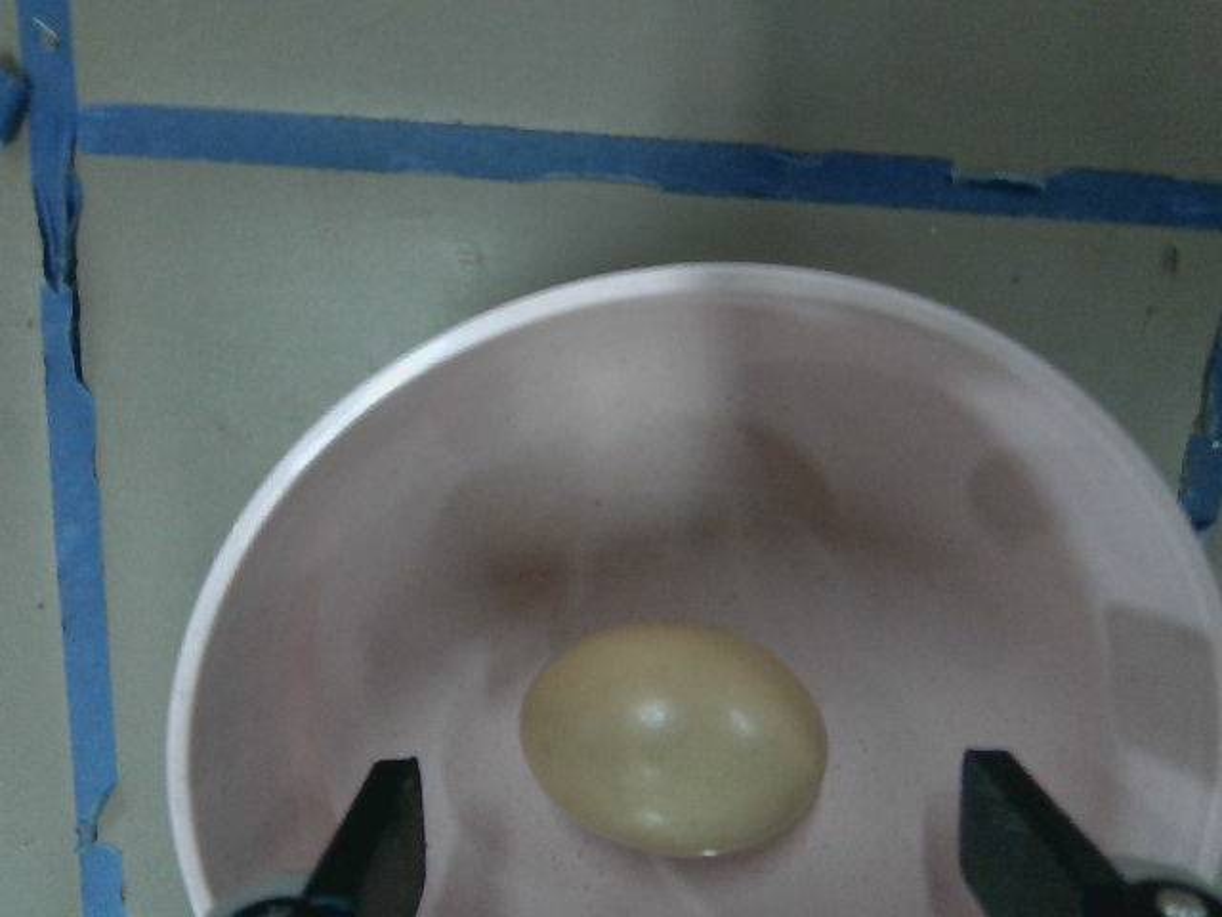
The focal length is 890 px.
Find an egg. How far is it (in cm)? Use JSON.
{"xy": [673, 736], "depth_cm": 15.3}
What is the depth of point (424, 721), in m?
0.178
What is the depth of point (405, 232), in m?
0.174
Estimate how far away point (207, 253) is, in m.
0.175
